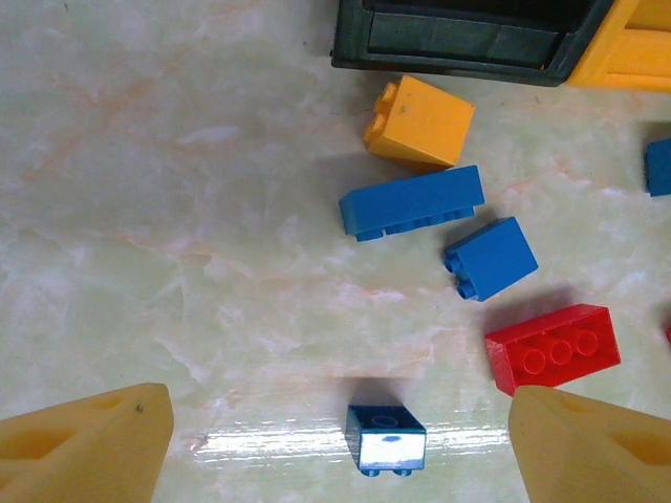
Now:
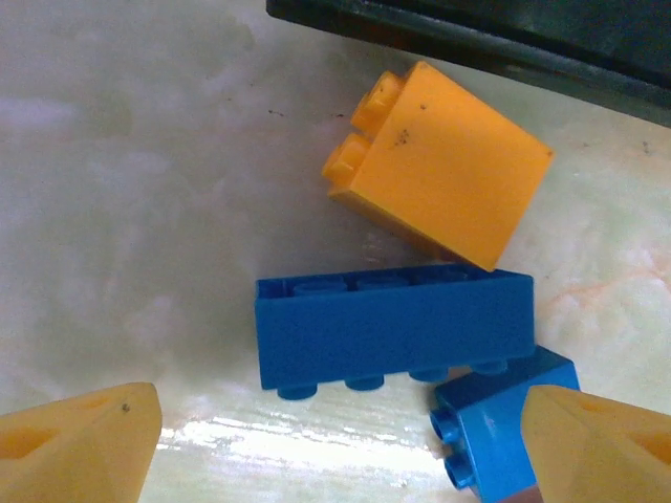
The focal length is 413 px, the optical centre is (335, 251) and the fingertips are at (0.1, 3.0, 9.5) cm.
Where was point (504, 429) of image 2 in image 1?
[485, 256]
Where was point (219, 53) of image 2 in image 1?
[302, 89]
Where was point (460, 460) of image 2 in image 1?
[465, 282]
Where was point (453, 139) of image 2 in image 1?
[425, 106]
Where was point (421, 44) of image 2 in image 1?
[404, 67]
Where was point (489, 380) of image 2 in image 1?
[472, 235]
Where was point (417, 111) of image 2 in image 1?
[407, 97]
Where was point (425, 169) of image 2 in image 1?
[415, 121]
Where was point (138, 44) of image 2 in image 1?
[263, 91]
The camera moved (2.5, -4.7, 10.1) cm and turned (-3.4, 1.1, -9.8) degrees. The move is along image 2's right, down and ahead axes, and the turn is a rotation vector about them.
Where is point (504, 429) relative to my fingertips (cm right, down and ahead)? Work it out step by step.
In image 1: (485, 256)
Lens distortion: small
With the camera's turn undone = (485, 256) rotated by (3.4, -1.1, 9.8) degrees = (475, 256)
Disparity in y = 256 - 429 = -173 px
Pixels from centre = 256 - 251 = 5 px
Depth = (focal length * move down - pixels from centre * move ahead) / disparity = (413 * (-4.7) - 5 * 10.1) / (-173) = (-1941.1 - 50.5) / (-173) = -1991.6 / (-173) = 11.5 cm
Right of the camera = (x - centre x) * depth / focal length = (504 - 335) * 11.5 / 413 = 4.7 cm
Down from the camera = (y - centre y) * depth / focal length = (429 - 251) * 11.5 / 413 = 5.0 cm
From the fingertips = (right, down, depth) - fingertips = (4.7, 5.0, 11.5) - (0.1, 3.0, 9.5) = (4.6, 2.0, 2.0) cm
If I closed now, would that point be between the fingertips? no
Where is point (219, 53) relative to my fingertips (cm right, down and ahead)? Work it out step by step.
In image 1: (302, 89)
Lens distortion: small
With the camera's turn undone = (302, 89) rotated by (3.4, -1.1, 9.8) degrees = (324, 56)
Disparity in x = 324 - 219 = 105 px
Pixels from centre = 324 - 335 = -11 px
Depth = (focal length * move right - pixels from centre * move ahead) / disparity = (413 * 2.5 - (-11) * 10.1) / 105 = (1032.5 - (-111.1)) / 105 = 1143.6 / 105 = 10.9 cm
Right of the camera = (x - centre x) * depth / focal length = (219 - 335) * 10.9 / 413 = -3.1 cm
Down from the camera = (y - centre y) * depth / focal length = (53 - 251) * 10.9 / 413 = -5.2 cm
From the fingertips = (right, down, depth) - fingertips = (-3.1, -5.2, 10.9) - (0.1, 3.0, 9.5) = (-3.2, -8.2, 1.4) cm
If I closed now, would that point be between the fingertips? no
